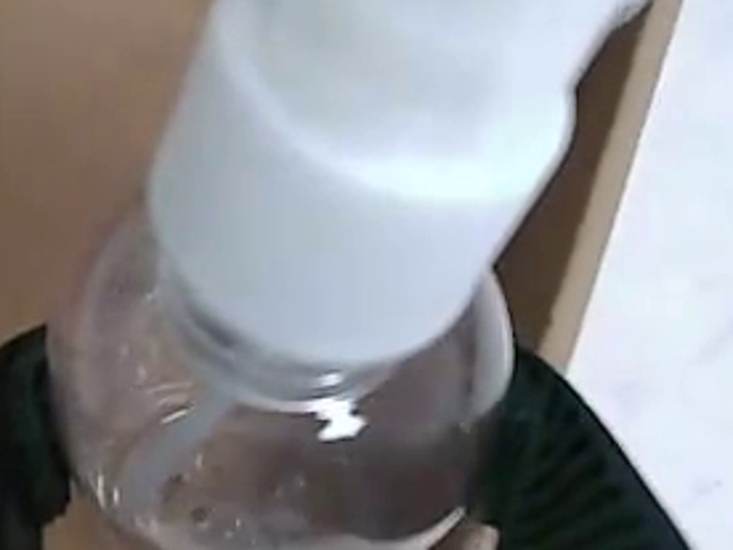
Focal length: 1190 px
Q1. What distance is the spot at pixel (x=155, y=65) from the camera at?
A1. 20.5 cm

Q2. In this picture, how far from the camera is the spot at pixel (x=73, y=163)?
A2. 19.6 cm

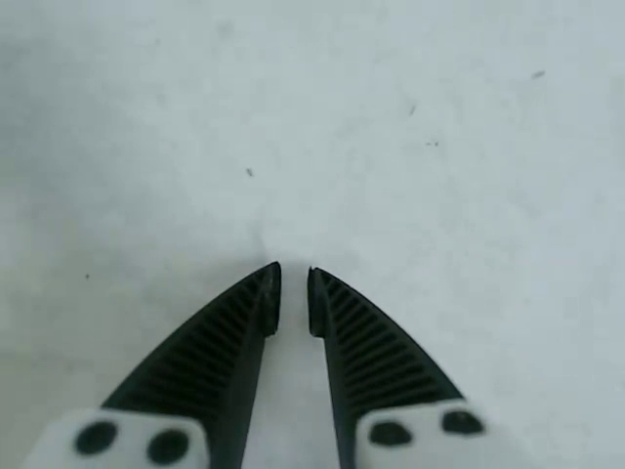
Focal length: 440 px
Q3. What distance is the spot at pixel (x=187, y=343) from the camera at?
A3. 10.0 cm

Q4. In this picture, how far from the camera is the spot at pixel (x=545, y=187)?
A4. 14.0 cm

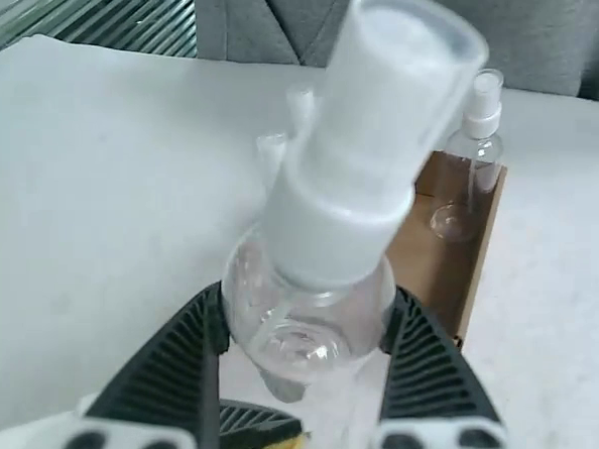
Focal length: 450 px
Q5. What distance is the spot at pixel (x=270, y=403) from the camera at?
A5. 31.1 cm

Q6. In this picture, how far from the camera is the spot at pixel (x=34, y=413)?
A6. 33.2 cm

